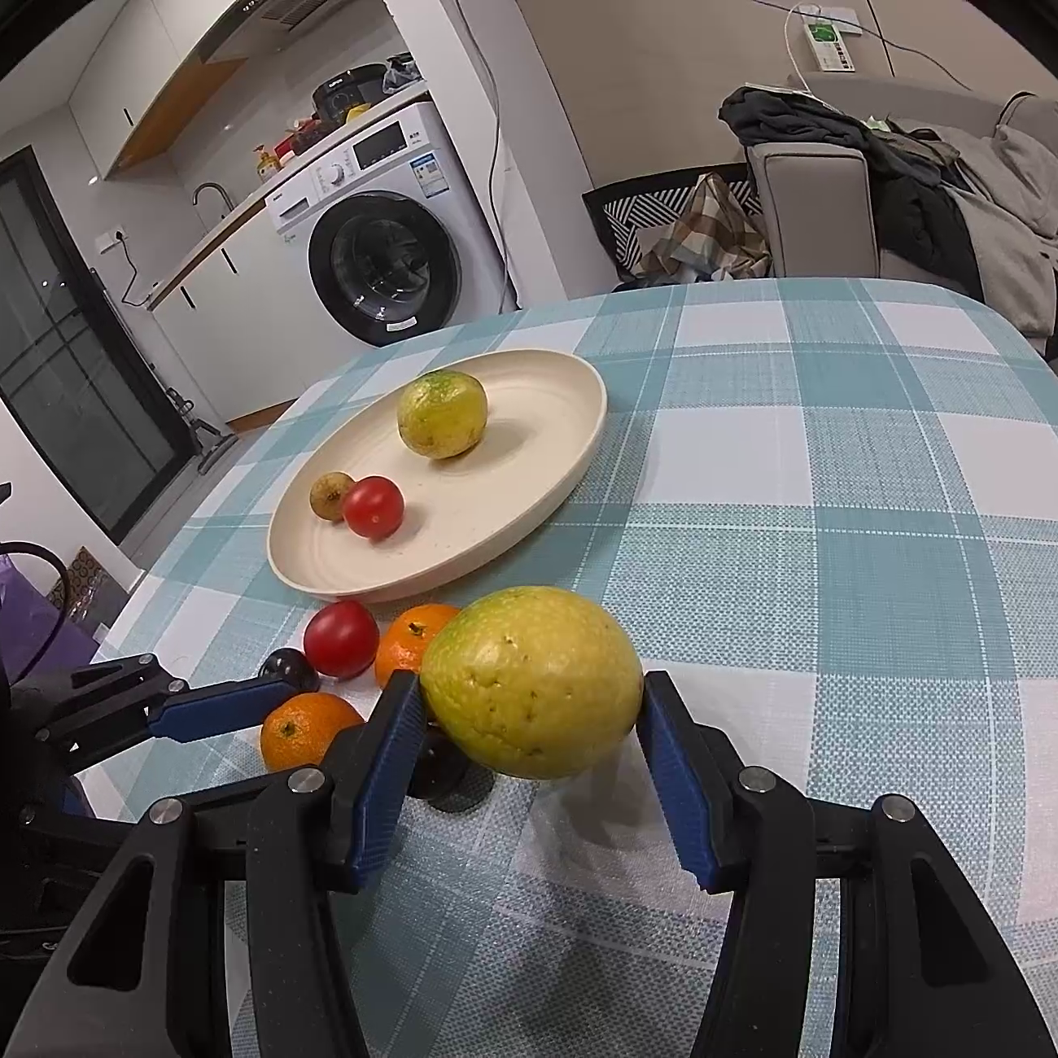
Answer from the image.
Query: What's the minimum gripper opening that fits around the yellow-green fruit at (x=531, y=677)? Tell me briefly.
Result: Something like 44 mm.
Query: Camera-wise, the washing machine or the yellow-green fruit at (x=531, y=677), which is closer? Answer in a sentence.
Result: The yellow-green fruit is nearer the lens.
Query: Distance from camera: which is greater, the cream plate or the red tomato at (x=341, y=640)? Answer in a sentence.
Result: The cream plate is deeper.
